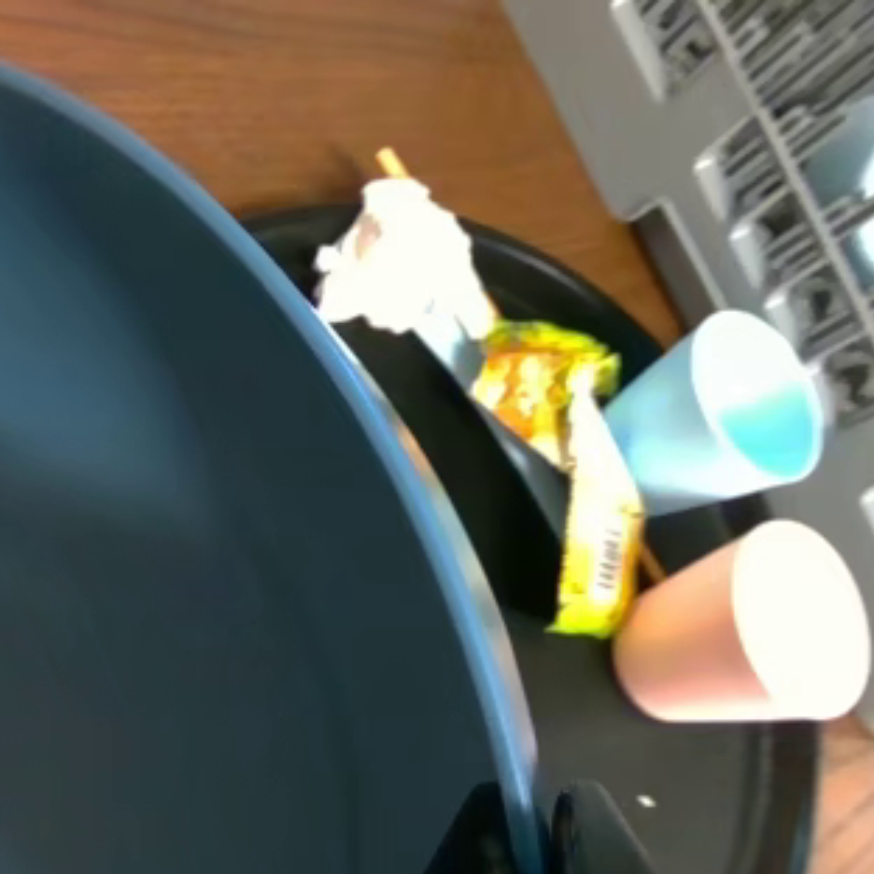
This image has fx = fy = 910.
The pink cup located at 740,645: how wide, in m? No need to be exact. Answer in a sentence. The width of the pink cup located at 740,645 is 0.07 m.
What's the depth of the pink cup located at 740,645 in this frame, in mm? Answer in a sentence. The camera is separated from the pink cup located at 740,645 by 329 mm.
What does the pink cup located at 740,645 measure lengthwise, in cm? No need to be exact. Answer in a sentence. The longest measurement of the pink cup located at 740,645 is around 10 cm.
